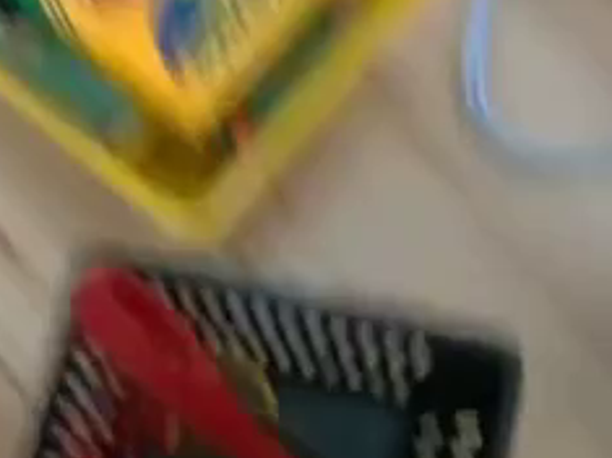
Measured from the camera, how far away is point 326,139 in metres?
0.28

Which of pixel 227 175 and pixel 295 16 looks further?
pixel 295 16

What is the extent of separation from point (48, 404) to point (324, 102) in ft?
0.35

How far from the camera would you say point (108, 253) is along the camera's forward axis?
0.881ft

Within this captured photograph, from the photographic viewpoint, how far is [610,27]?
0.30 meters

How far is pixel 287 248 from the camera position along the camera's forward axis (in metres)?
0.27

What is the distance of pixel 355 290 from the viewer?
0.27 meters

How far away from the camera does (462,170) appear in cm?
28.6

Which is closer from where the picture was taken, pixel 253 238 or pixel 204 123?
pixel 204 123

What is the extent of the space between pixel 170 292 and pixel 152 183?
0.03 metres

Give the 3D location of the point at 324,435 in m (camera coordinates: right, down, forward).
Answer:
(0.005, 0.062, 0.255)

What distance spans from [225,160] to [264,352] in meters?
0.06

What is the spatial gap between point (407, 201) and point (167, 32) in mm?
94

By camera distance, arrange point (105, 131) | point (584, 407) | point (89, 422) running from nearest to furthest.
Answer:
point (89, 422) < point (105, 131) < point (584, 407)

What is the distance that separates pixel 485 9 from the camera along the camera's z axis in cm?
30.2

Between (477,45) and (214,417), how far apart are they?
226 millimetres

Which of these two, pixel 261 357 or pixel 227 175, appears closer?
pixel 227 175

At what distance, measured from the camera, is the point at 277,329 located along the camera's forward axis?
0.23m

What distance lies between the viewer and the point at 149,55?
0.23m

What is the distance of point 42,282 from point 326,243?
9.2cm

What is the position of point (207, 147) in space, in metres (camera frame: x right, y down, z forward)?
(-0.028, -0.023, 0.236)

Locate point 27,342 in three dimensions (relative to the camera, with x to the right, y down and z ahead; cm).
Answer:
(-8.9, 3.6, 25.8)

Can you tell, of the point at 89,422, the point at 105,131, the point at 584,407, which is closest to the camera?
the point at 89,422
